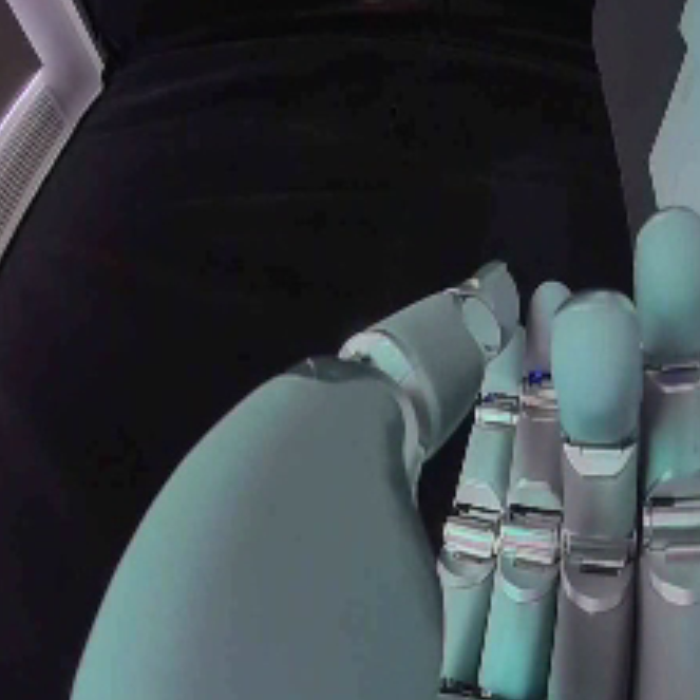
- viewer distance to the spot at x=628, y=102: 37.9 cm
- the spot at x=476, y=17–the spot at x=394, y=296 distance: 89.6 cm
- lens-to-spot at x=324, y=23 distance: 129.3 cm
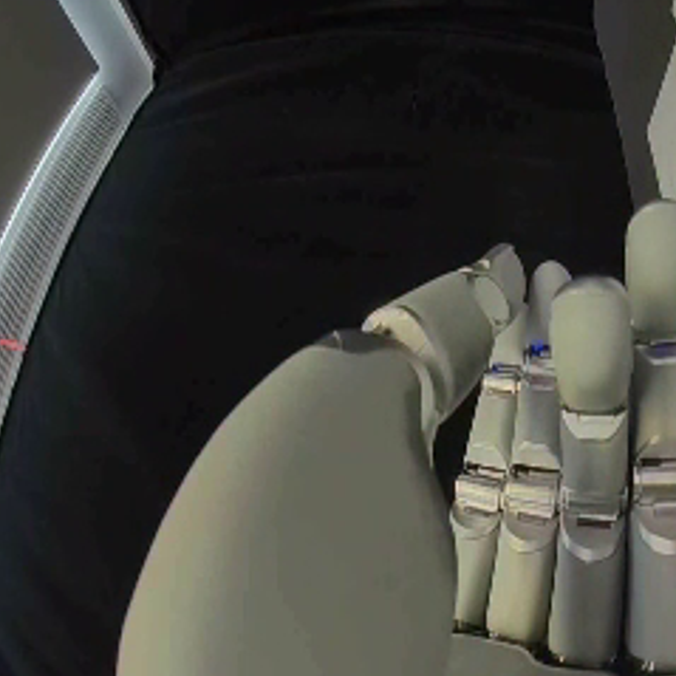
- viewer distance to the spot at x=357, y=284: 76.5 cm
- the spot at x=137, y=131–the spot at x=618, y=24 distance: 164.4 cm
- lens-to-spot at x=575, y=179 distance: 71.2 cm
